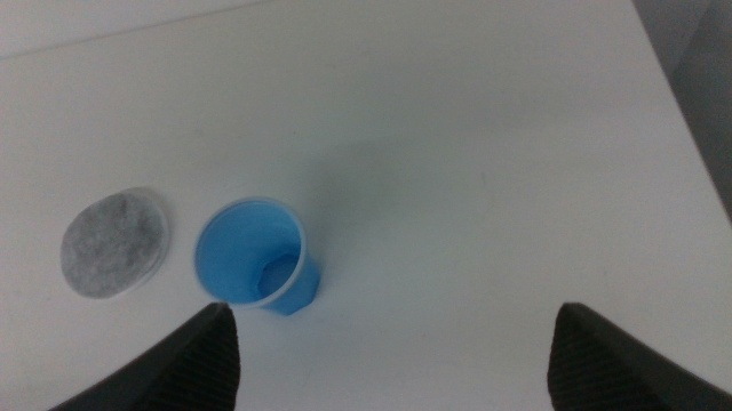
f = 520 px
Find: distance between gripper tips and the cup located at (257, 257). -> About 25.9 cm from the cup located at (257, 257).
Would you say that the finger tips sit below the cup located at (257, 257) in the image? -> Yes.
